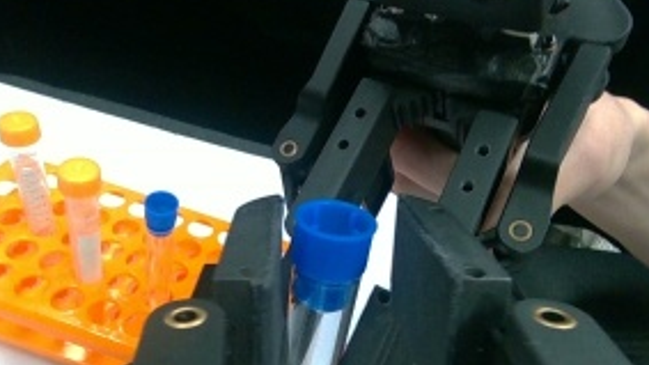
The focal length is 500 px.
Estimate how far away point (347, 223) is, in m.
0.119
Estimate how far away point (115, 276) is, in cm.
30.1
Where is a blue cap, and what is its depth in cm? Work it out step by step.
Pixel: (331, 278)
Endpoints: (333, 200), (333, 311)
Size in the image = 311 - 200 = 111 px
Actual size ≈ 2.7 cm
Depth = focal length · actual size / size in the image = 500 · 2.7 / 111 = 12.2 cm
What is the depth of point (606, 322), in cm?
35.0
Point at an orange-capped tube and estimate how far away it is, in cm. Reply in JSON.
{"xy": [79, 173], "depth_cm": 24.1}
